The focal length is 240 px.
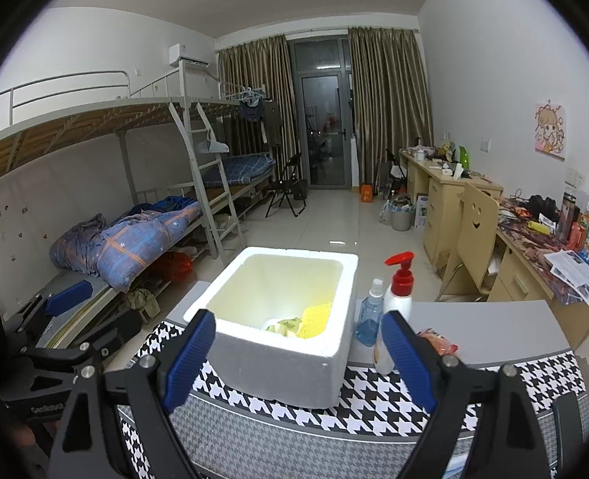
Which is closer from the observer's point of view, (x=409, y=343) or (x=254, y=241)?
(x=409, y=343)

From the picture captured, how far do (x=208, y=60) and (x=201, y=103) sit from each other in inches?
85.96

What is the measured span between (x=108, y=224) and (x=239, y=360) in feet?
7.922

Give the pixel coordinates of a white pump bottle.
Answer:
(398, 294)

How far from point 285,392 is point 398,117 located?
12.193 ft

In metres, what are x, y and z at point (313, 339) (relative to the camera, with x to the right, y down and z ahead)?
(0.017, 0.091, 0.203)

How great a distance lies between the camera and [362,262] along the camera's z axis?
6.313ft

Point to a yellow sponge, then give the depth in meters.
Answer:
(317, 319), 0.326 meters

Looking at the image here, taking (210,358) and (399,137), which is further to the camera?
(399,137)

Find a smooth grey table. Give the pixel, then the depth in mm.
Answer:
(491, 324), 330 mm

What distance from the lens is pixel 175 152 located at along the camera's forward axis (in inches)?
105.93

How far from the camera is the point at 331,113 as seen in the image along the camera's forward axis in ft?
11.026

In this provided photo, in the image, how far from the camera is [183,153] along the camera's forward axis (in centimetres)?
283.1

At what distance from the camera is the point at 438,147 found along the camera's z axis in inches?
105.06

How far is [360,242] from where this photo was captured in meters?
2.222

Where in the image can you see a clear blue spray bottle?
[369,317]

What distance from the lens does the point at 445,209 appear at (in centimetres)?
144.8

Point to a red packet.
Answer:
(438,342)

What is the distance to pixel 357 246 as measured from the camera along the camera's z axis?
216.1cm

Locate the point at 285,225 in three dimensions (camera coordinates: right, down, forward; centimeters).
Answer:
(-10.7, -16.1, 274.4)

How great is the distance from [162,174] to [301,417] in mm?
2980

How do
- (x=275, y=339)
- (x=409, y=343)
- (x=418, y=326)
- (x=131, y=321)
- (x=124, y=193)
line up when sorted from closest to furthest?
(x=409, y=343) → (x=131, y=321) → (x=275, y=339) → (x=418, y=326) → (x=124, y=193)
